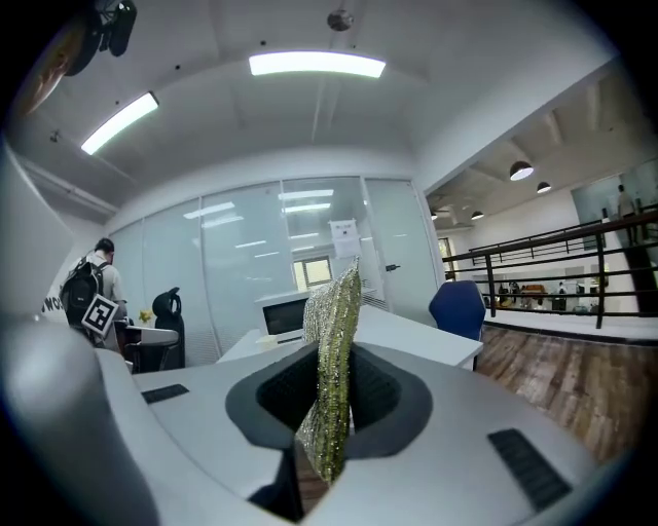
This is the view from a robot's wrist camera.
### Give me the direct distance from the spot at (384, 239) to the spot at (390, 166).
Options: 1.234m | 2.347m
1.234m

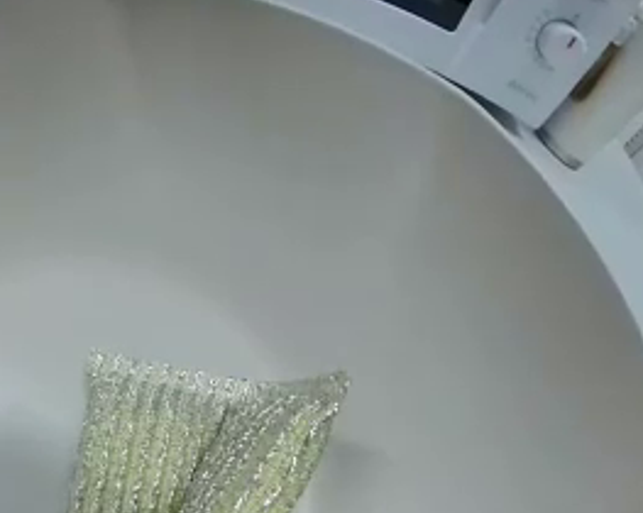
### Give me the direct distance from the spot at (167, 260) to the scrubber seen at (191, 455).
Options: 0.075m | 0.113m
0.075m

